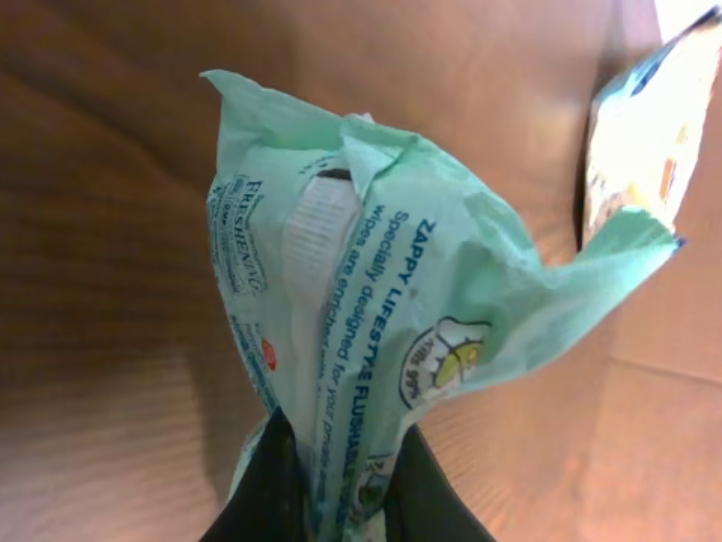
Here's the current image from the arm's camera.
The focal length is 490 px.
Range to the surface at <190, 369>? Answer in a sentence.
The distance from the camera to the surface at <190, 369> is 0.127 m.
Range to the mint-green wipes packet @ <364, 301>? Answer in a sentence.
The distance from the camera to the mint-green wipes packet @ <364, 301> is 0.068 m.
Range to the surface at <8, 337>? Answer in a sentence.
The distance from the camera to the surface at <8, 337> is 0.092 m.
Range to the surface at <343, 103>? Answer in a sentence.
The distance from the camera to the surface at <343, 103> is 0.167 m.
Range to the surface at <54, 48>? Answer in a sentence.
The distance from the camera to the surface at <54, 48> is 0.094 m.
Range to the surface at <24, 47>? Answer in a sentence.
The distance from the camera to the surface at <24, 47> is 0.089 m.
